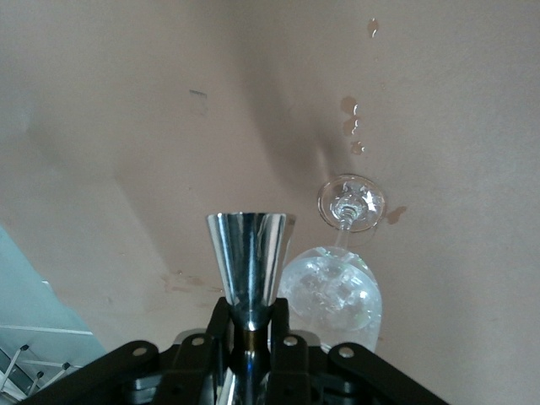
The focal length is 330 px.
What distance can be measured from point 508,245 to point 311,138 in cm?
21.5

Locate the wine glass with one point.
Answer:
[337,288]

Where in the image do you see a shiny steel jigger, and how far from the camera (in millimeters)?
(251, 266), 130 millimeters

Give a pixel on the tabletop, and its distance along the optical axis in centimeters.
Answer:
(127, 126), 38.4 centimeters

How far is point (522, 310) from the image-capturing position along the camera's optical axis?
34.3 centimetres

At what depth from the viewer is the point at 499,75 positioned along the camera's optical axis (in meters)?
0.246

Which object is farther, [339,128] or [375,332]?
[339,128]

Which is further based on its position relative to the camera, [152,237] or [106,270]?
[106,270]

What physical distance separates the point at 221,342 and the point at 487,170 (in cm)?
27.3

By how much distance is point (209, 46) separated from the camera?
0.305m

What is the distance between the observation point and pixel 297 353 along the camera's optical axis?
0.361 feet

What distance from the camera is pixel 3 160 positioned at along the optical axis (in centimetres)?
49.3

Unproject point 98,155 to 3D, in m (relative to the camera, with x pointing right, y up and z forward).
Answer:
(-0.227, 0.066, 0.424)

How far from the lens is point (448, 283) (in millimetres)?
355

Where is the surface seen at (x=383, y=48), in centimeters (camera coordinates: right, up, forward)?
(8.9, 12.7, 26.1)

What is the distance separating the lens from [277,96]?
30.9 centimetres

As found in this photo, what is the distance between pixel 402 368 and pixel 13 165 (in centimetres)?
64.1

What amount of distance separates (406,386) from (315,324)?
0.159m

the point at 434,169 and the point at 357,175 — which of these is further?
the point at 357,175

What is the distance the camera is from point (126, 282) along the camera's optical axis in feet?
1.831
